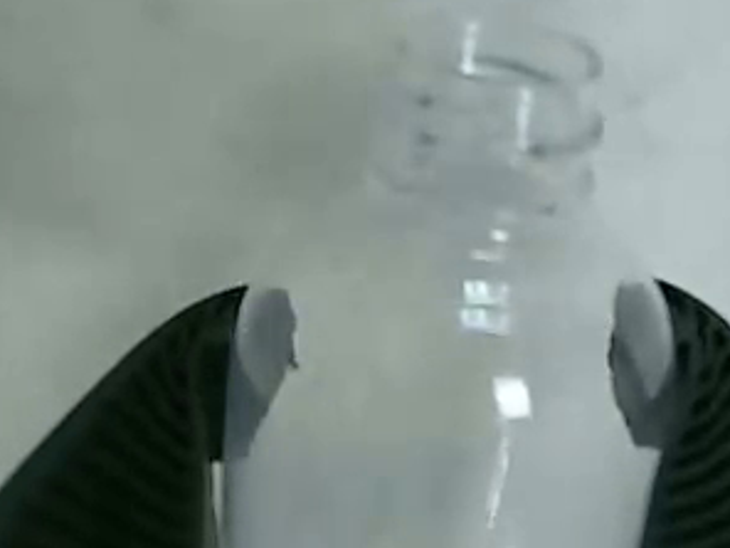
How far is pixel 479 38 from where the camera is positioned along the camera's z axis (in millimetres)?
125

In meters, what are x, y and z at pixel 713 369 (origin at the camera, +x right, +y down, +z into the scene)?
(0.036, 0.010, 0.113)

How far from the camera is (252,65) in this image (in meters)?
0.128

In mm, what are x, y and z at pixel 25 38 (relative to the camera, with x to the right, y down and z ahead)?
(-38, -27, 128)

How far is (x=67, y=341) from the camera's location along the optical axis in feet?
0.468

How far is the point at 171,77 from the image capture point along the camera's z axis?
0.423 feet

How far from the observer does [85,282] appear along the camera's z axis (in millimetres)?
139

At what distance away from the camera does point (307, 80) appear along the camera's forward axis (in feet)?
0.421

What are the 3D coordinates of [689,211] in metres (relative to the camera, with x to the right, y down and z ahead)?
(0.040, -0.008, 0.133)

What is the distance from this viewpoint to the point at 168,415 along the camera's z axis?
0.111m

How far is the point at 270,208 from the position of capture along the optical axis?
5.27 inches

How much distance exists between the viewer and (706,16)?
0.406ft
